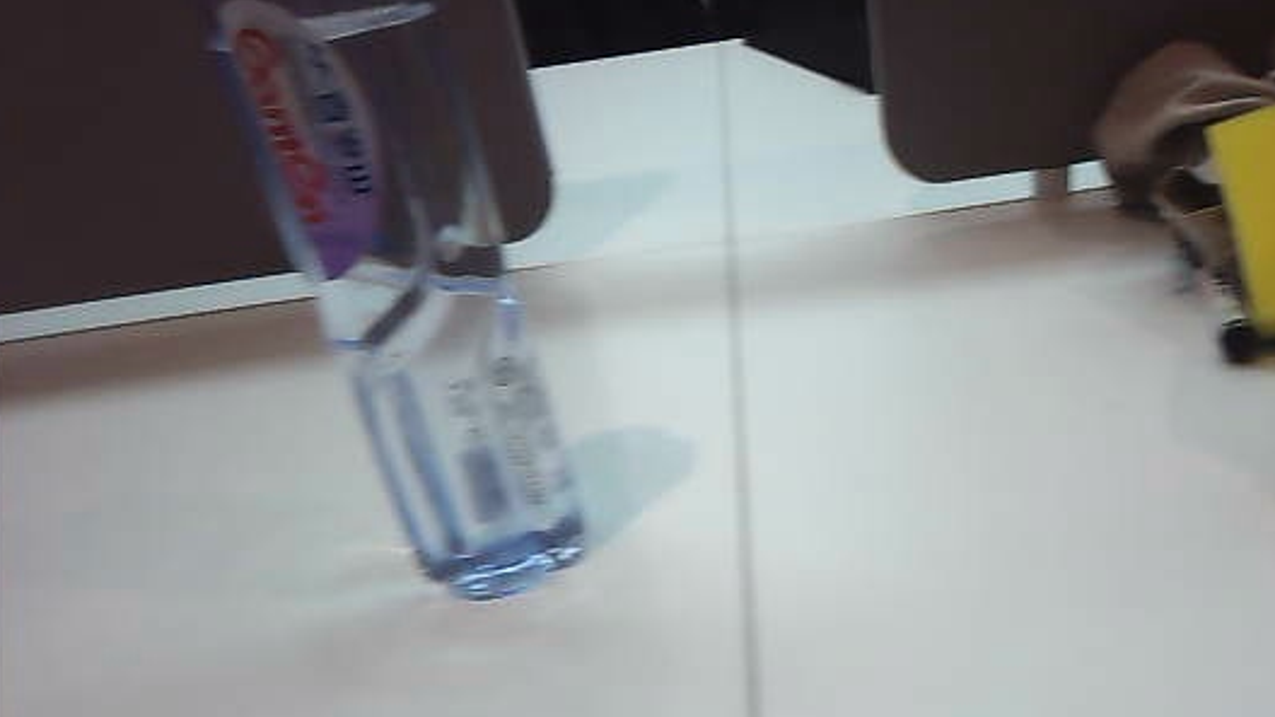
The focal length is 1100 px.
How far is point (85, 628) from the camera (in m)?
0.405
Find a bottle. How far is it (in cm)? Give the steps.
Location: (375, 175)
Edge pixels: (315, 284), (498, 223)
Size in the image = √((498 − 315)² + (284 − 223)²) = 193 px
Real size ≈ 5.7 cm
Depth = focal length × real size ÷ size in the image = 1100 × 5.7 ÷ 193 = 32.5 cm
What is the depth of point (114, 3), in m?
0.577
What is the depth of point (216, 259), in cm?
66.0
